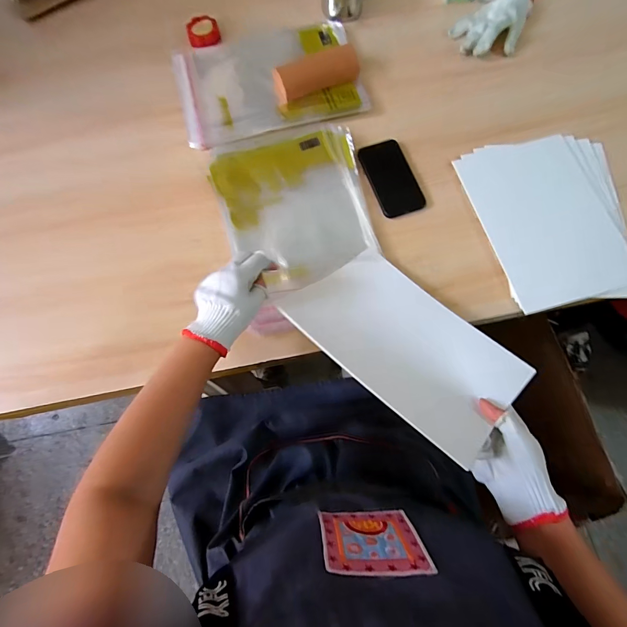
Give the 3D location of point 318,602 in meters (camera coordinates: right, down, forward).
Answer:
(0.003, 0.178, 0.215)

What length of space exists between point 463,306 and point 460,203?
0.579 ft

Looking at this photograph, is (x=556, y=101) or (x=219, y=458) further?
(x=556, y=101)

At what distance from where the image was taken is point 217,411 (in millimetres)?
600

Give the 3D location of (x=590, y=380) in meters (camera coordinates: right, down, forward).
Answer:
(1.058, 0.255, 1.337)

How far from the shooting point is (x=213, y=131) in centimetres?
63.6

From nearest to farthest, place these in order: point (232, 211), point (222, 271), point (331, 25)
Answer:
point (222, 271)
point (232, 211)
point (331, 25)

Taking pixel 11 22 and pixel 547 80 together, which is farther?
pixel 11 22

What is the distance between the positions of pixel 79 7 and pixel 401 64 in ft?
2.334

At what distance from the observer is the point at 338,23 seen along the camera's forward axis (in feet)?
2.215

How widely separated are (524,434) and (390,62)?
2.301 ft

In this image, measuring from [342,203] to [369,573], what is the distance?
0.509 meters

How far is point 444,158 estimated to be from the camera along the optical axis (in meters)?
0.615

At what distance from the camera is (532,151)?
633 millimetres

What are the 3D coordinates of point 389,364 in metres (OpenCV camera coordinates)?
(0.111, 0.074, 0.514)

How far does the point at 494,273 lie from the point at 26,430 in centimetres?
160.2

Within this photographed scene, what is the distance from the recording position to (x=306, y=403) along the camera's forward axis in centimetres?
55.7

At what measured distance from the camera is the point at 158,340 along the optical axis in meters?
0.608

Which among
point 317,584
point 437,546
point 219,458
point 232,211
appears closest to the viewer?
point 317,584

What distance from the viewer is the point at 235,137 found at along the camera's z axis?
0.632 metres

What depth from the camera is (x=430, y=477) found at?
48.6cm

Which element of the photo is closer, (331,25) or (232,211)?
(232,211)

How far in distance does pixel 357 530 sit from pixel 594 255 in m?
0.605
